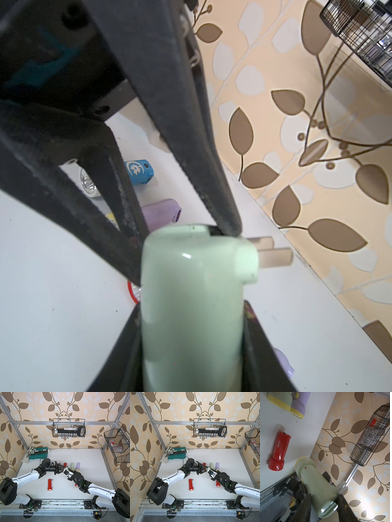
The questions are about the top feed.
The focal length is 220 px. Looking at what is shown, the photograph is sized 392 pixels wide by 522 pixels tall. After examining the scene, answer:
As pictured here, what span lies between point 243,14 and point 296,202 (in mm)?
454

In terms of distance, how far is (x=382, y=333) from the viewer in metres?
0.51

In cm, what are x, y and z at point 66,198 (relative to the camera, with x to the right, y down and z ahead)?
(-4.4, 0.1, 7.4)

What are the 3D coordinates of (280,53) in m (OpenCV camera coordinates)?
(0.195, -0.305, 0.505)

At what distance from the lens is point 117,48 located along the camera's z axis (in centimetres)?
5.0

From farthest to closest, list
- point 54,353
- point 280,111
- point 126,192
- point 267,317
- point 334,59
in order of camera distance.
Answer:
point 280,111, point 334,59, point 267,317, point 54,353, point 126,192

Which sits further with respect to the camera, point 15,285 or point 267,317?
point 267,317

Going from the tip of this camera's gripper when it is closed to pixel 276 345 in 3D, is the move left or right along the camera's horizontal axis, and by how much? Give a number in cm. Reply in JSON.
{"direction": "right", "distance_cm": 12.4}

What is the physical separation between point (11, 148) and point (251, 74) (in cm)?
59.1

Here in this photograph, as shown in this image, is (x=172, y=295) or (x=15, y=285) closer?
(x=172, y=295)

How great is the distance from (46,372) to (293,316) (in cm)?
37.6

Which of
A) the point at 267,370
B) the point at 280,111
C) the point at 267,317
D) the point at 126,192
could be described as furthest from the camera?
the point at 280,111

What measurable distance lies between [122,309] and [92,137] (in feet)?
0.69

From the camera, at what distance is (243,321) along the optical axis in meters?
0.08

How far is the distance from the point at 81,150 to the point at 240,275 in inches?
3.37

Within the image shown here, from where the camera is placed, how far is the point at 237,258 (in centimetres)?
7.4

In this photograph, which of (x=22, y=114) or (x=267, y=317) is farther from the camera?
(x=267, y=317)

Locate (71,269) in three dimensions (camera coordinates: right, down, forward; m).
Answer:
(-0.141, 0.077, 0.247)

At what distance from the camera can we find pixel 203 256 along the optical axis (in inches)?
2.70

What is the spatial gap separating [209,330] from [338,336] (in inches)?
20.01

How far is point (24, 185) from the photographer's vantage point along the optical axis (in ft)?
0.23

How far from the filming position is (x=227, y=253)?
0.07 metres

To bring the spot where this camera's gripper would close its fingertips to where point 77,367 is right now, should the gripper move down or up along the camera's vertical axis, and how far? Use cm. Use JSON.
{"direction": "down", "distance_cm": 9.7}

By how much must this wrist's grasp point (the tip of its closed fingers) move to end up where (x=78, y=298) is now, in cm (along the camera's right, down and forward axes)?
(-12.5, 5.3, 13.8)

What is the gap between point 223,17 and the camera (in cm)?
56.2

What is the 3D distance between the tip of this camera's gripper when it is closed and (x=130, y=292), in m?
0.20

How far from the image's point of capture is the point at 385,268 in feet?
1.58
